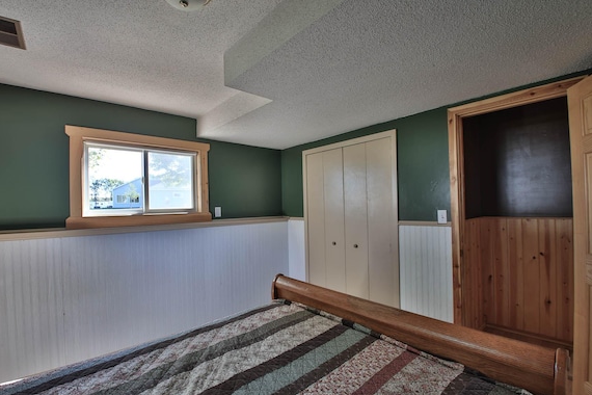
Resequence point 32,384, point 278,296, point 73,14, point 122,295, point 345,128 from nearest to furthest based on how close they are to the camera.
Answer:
point 32,384 < point 73,14 < point 278,296 < point 122,295 < point 345,128

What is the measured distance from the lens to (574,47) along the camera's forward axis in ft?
4.69

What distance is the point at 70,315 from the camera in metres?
2.19

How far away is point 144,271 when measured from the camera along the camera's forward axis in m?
2.56

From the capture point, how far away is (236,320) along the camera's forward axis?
5.27ft

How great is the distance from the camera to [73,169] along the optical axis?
2.30 meters

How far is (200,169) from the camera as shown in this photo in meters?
3.10

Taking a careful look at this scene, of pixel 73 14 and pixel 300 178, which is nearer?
pixel 73 14

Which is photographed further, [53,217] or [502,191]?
[502,191]

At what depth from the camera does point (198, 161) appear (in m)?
3.11

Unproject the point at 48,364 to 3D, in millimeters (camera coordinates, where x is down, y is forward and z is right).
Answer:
(1266, 2085, -1877)

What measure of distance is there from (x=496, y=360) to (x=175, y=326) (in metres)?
2.66

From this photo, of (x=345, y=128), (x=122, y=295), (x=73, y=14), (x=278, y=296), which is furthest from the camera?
(x=345, y=128)

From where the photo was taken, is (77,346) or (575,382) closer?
(575,382)

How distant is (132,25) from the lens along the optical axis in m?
1.47

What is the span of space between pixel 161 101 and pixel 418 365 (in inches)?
106

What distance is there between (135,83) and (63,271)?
1561 mm

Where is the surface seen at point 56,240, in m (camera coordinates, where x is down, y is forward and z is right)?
(0.34, 2.15, -1.85)

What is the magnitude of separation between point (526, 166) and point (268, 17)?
2.58 metres

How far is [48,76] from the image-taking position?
200 cm

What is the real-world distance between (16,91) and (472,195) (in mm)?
3763

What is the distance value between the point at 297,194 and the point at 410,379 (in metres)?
2.79

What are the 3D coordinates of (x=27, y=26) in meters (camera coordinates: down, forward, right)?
(-0.86, 1.44, -1.36)
